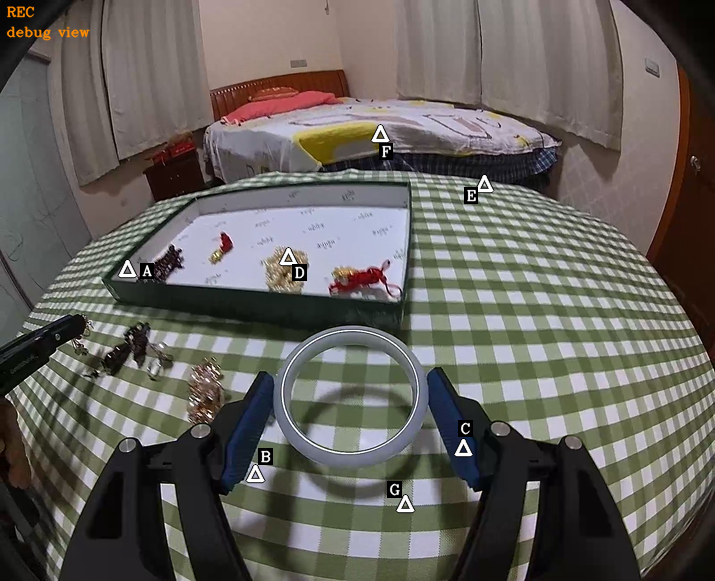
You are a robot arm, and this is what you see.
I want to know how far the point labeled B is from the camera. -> 12.0 cm.
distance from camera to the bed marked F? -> 55.1 cm.
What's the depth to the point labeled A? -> 25.3 cm.
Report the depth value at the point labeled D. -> 23.1 cm.
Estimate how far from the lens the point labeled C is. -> 7.2 cm.
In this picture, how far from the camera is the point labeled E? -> 43.6 cm.
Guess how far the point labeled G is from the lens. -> 10.4 cm.
